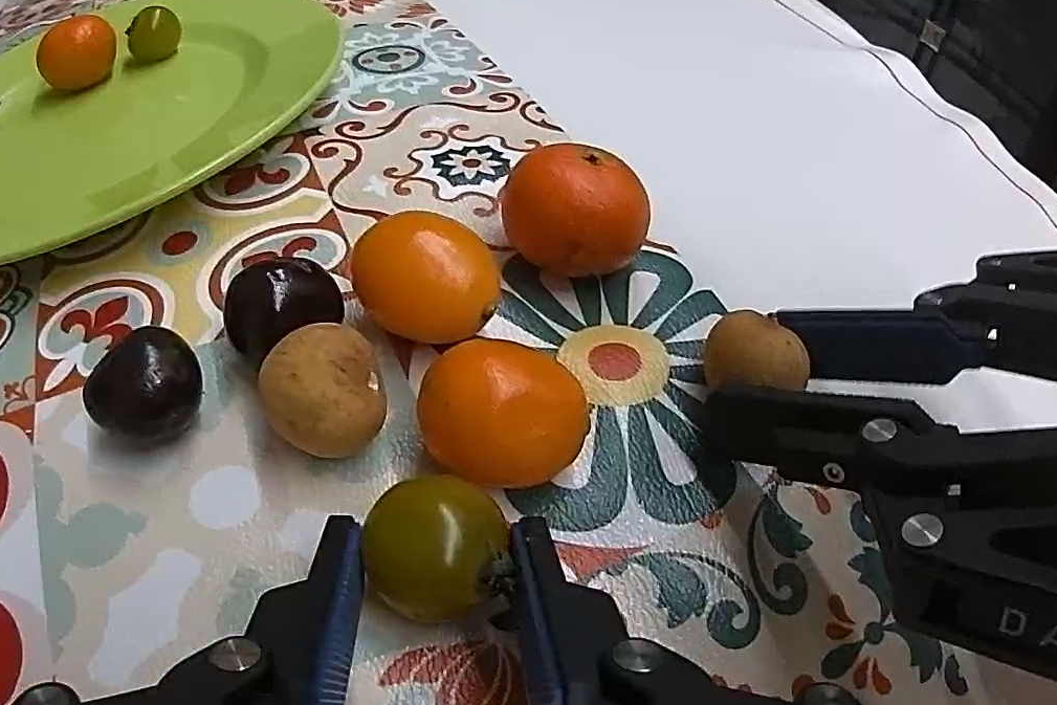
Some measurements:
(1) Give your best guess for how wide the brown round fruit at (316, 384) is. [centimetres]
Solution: 2.5
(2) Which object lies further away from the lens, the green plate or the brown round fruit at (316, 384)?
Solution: green plate
